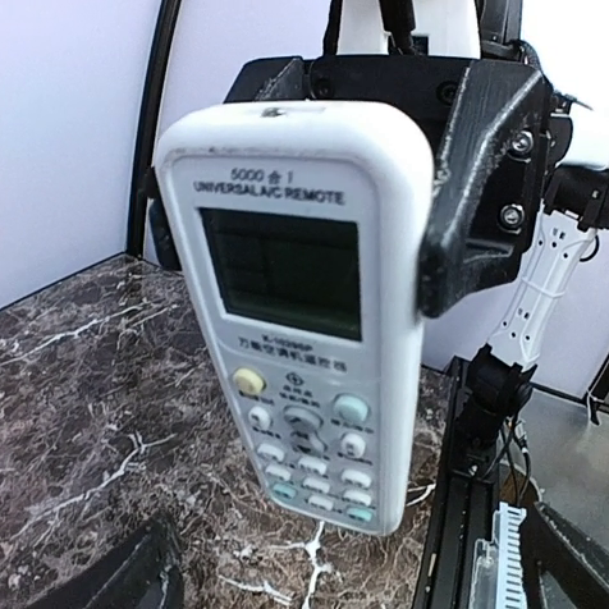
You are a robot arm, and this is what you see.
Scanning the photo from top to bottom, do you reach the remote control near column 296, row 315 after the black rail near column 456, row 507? no
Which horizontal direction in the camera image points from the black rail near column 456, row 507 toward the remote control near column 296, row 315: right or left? left
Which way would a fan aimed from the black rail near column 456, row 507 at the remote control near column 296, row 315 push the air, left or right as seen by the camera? left
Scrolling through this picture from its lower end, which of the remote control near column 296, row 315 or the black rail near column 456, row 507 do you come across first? the black rail
